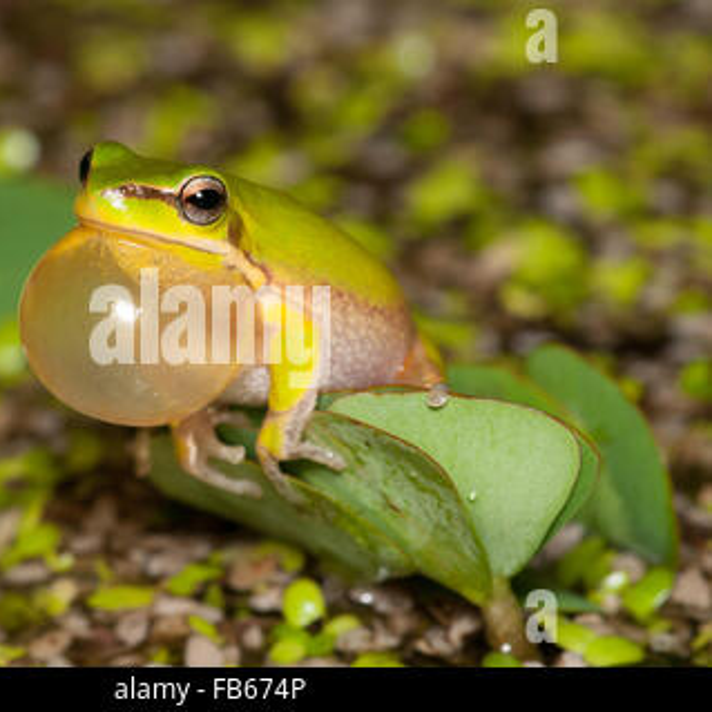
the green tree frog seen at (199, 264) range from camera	112 millimetres.
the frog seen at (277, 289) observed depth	113 millimetres.
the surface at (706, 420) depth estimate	145 millimetres.
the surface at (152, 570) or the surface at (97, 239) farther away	The surface at (152, 570).
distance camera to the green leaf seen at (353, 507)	115 millimetres.
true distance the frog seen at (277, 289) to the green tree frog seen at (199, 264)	5 millimetres.
